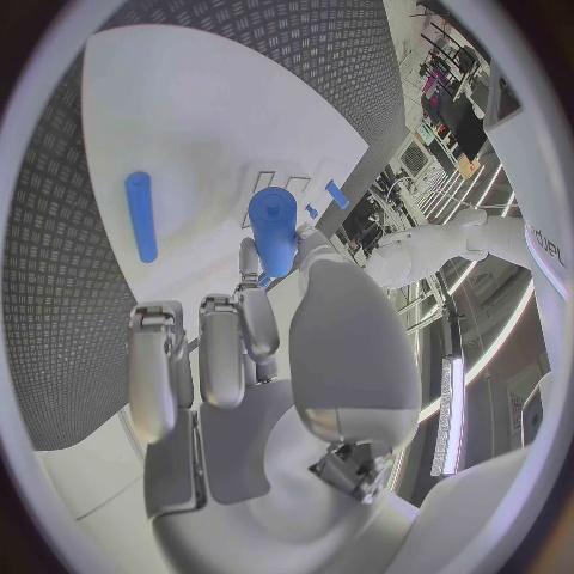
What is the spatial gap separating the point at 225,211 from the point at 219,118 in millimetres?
71

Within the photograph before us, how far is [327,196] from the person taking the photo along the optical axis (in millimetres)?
294

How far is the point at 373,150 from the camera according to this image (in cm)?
28.7

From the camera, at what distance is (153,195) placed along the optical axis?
0.077 meters

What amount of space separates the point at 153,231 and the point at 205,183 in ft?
0.152

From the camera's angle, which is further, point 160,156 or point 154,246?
point 154,246

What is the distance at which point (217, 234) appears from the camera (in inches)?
6.07

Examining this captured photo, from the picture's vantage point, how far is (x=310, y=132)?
0.438 feet

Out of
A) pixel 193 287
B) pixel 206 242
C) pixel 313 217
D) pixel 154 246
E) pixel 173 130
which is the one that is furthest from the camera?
pixel 313 217

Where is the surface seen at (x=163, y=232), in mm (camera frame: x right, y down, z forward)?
(-91, -33, 102)

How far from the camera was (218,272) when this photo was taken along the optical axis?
0.207 meters

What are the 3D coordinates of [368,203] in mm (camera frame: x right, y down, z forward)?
(906, -687, 1445)

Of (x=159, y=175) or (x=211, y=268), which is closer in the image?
(x=159, y=175)

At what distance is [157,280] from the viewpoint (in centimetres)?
12.8

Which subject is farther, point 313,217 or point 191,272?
point 313,217

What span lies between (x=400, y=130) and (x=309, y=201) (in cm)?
39.2

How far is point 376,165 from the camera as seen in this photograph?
393 mm

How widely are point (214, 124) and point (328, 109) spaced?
0.120 metres

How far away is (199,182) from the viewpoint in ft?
0.319

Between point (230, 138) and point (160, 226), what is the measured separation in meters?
0.071

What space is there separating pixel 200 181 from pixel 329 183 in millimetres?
211

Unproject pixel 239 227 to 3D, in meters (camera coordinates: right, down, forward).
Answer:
(-0.048, -0.053, 0.175)

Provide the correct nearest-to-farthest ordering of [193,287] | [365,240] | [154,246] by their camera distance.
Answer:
[154,246] → [193,287] → [365,240]
